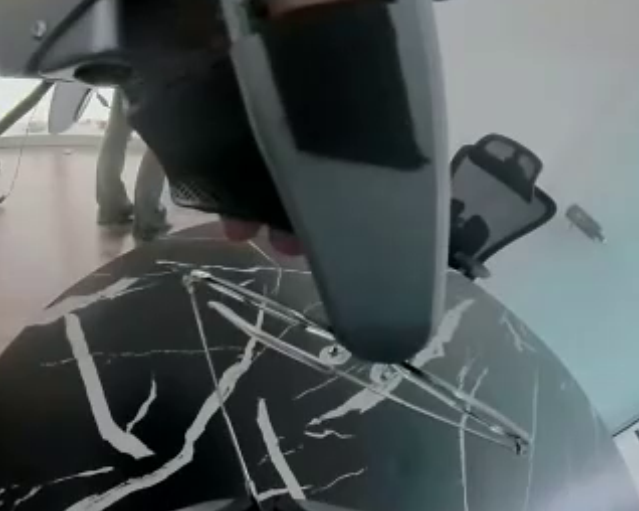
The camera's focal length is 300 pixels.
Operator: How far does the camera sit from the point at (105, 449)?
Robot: Approximately 9.2 centimeters
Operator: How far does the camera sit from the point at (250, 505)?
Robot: Approximately 6.1 centimeters
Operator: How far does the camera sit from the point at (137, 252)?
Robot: Approximately 21.2 centimeters
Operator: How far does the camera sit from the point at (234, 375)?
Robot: Approximately 15.9 centimeters
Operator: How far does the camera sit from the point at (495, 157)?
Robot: Approximately 135.0 centimeters
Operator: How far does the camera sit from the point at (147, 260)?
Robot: Approximately 20.9 centimeters
